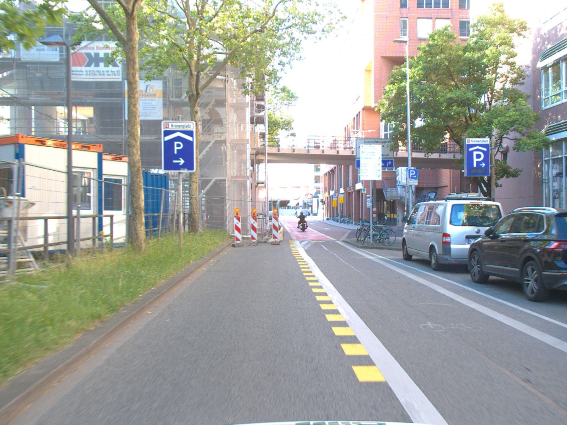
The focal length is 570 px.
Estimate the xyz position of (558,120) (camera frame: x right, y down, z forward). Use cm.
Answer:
(1275, -404, 2593)

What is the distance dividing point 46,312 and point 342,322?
3829mm

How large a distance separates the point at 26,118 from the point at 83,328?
2734cm

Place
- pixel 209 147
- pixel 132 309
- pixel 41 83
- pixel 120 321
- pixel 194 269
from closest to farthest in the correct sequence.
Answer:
pixel 120 321
pixel 132 309
pixel 194 269
pixel 209 147
pixel 41 83

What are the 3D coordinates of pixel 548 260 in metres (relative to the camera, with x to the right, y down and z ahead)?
(4.54, 0.79, 9.64)

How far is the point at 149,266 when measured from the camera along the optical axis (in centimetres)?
1121

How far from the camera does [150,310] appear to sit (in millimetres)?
8887

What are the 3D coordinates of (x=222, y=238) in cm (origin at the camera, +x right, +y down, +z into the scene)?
(-287, 116, 2733)

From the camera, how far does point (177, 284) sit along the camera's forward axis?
1139 centimetres

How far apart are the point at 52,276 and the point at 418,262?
1158cm

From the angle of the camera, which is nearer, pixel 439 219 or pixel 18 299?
pixel 18 299

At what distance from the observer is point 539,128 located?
2783cm

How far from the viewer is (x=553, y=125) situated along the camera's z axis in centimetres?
2656

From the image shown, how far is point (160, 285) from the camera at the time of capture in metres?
10.9

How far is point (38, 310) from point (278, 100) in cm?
5434

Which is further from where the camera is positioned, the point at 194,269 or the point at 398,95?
the point at 398,95

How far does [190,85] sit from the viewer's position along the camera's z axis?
27086 mm

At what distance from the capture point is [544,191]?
27.5m

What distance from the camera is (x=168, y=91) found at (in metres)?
33.9

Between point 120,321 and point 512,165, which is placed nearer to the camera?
point 120,321

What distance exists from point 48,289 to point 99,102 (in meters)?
24.8

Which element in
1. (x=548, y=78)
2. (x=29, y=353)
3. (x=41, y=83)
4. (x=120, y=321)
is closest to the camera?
(x=29, y=353)

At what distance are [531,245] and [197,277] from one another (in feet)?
23.7
